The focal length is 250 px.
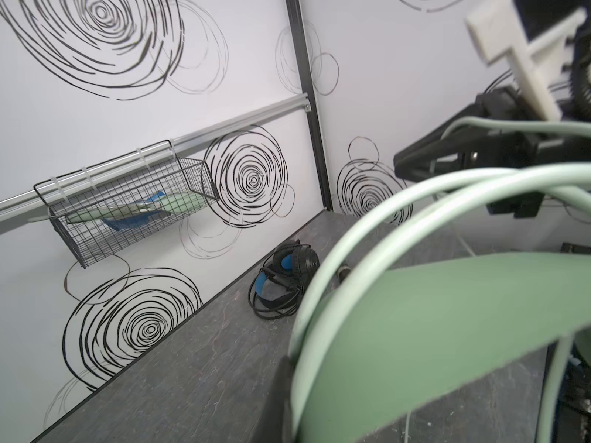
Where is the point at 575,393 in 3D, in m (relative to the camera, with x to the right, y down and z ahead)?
(0.407, 0.233, 0.348)

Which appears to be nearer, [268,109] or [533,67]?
[533,67]

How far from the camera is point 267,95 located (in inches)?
31.69

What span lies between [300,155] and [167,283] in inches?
23.88

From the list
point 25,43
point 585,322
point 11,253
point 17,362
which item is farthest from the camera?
point 17,362

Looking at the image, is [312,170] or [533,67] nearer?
[533,67]

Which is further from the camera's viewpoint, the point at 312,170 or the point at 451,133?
the point at 312,170

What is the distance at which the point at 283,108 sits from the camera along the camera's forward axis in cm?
83.9

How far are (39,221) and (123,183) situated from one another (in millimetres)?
162

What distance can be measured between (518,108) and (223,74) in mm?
694

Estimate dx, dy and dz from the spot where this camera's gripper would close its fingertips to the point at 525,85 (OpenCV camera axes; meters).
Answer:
(0.159, -0.140, 0.077)

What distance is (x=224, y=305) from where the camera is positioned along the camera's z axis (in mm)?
719

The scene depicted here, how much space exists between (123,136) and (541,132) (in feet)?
2.281

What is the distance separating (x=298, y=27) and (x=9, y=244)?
35.68 inches

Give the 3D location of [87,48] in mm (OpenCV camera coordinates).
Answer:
(-411, -319, 500)

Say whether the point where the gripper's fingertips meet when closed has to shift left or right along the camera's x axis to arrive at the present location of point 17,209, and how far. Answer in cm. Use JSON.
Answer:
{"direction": "left", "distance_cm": 49.9}

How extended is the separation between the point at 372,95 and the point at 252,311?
0.691 meters

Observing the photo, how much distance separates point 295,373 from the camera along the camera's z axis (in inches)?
3.03

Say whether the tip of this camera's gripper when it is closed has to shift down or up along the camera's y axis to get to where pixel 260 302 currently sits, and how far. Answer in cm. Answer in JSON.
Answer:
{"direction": "down", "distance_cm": 15.8}

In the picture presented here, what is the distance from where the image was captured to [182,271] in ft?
2.373

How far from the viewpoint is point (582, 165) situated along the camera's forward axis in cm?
7.2

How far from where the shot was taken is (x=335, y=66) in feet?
2.626

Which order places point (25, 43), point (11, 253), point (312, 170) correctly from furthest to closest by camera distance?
point (312, 170), point (11, 253), point (25, 43)

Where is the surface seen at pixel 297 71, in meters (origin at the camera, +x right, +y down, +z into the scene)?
(0.009, -0.491, 0.874)

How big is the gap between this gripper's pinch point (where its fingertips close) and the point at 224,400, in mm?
503

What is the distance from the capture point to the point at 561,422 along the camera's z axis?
1.102ft

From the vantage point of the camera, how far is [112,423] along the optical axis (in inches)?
19.90
